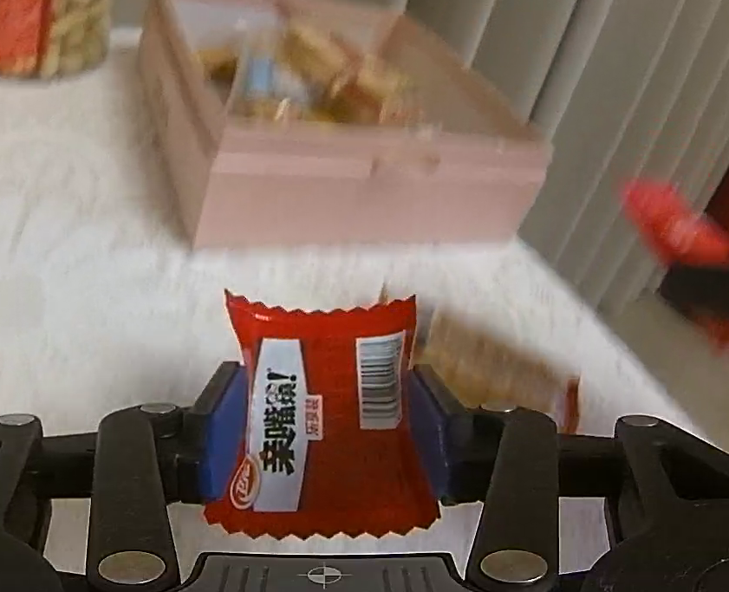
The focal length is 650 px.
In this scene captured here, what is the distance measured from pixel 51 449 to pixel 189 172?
216mm

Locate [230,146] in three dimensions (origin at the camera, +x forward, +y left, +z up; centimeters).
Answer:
(26.0, 5.6, 6.2)

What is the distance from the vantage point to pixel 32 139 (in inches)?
12.09

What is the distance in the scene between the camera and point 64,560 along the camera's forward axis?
0.540 ft

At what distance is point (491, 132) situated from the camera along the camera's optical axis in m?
0.384

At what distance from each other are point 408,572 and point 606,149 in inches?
32.79

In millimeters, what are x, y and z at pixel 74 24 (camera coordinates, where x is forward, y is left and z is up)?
(341, 177, 163)

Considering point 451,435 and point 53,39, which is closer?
point 451,435

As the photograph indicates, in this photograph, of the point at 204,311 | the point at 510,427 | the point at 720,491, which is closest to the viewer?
the point at 720,491

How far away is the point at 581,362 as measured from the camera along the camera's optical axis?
0.325m

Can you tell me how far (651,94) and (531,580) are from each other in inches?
33.70

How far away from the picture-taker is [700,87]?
2.834ft

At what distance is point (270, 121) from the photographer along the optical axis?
0.871 ft

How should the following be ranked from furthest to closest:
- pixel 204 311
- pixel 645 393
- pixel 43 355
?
1. pixel 645 393
2. pixel 204 311
3. pixel 43 355

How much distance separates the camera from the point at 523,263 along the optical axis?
0.375 meters

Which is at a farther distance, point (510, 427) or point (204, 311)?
point (204, 311)

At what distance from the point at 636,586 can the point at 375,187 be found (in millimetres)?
264

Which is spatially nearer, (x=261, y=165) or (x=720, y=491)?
(x=720, y=491)

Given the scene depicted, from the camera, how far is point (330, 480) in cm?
12.6

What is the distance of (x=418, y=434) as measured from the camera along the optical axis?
124 millimetres

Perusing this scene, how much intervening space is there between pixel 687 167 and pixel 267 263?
3.194 ft

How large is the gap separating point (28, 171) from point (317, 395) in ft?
0.779

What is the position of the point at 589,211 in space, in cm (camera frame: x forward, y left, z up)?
(90.0, -32.9, 11.8)
